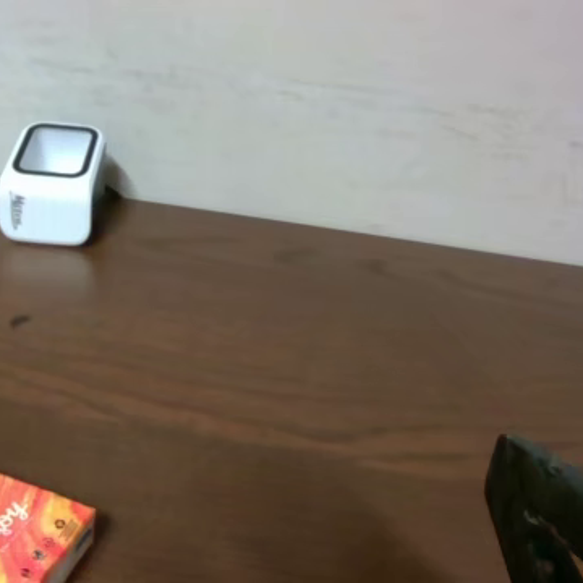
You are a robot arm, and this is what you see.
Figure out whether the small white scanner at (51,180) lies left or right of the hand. left
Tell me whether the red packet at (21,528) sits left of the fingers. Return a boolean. true
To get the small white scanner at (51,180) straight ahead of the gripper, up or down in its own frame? down
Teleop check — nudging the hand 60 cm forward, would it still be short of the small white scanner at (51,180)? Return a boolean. false
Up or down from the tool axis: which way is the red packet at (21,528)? down
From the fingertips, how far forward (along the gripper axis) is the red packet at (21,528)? 3.4 in
